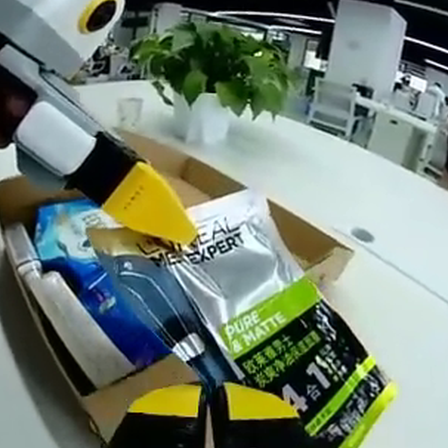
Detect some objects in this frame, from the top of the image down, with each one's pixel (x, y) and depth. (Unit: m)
1. green potted plant: [210, 74]; 0.590 m
2. white chair: [333, 108]; 2.940 m
3. cup: [129, 110]; 0.740 m
4. white chair: [436, 158]; 2.353 m
5. blue plastic packet: [61, 241]; 0.318 m
6. white tube: [101, 361]; 0.170 m

